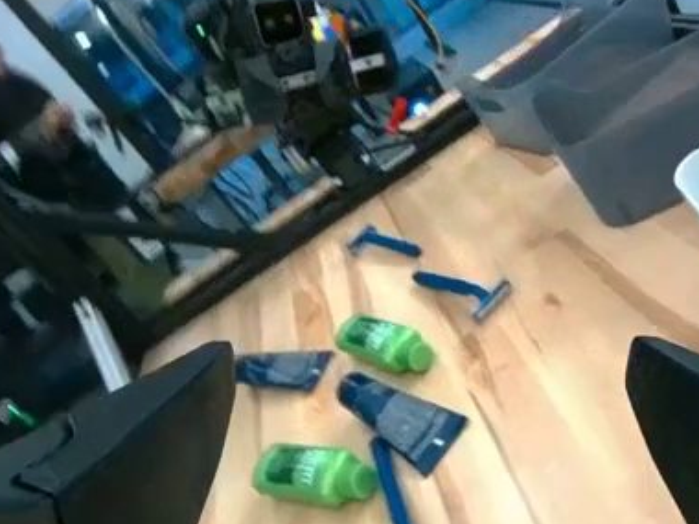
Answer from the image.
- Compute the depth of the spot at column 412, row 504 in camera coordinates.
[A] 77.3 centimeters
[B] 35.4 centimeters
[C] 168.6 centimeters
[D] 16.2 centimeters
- B
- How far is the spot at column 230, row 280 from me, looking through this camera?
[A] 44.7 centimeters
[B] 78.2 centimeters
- B
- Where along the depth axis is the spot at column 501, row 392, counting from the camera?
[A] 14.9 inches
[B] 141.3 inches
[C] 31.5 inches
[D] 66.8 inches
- A
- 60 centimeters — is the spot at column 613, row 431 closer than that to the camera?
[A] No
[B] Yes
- B
